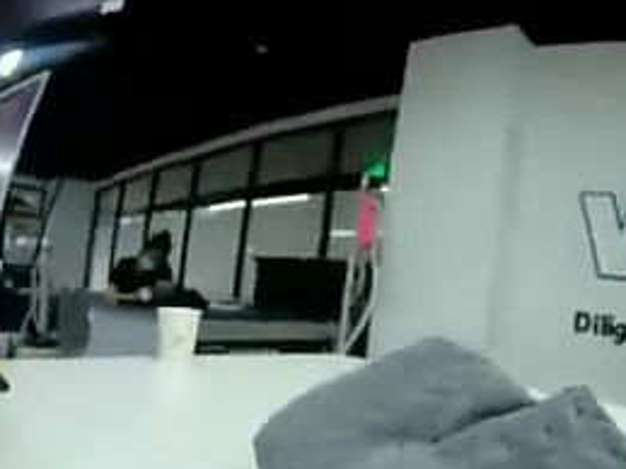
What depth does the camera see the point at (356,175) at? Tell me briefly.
The scene depth at the point at (356,175) is 13.1 feet.
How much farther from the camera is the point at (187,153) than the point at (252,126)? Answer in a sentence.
Depth-wise, the point at (187,153) exceeds the point at (252,126) by 2.5 feet.
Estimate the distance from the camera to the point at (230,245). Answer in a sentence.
The range from the camera to the point at (230,245) is 15.7 feet.
